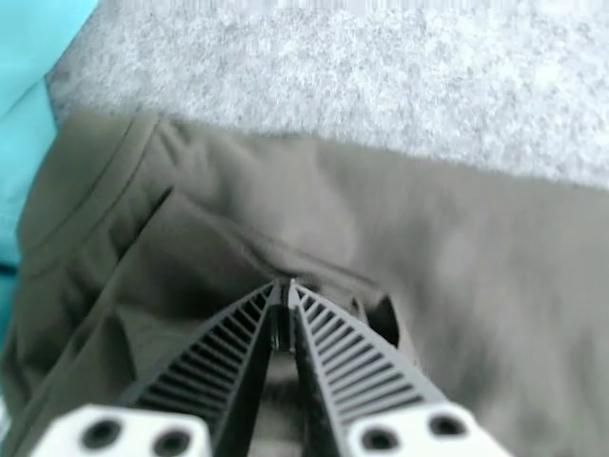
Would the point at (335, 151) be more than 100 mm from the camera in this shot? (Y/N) Y
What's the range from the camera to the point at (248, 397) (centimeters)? 9.8 cm
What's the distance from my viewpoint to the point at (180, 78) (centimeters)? 17.1 cm
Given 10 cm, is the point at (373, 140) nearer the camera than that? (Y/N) N
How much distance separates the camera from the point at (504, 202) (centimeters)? 16.9 cm
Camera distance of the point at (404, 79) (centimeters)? 17.6 cm
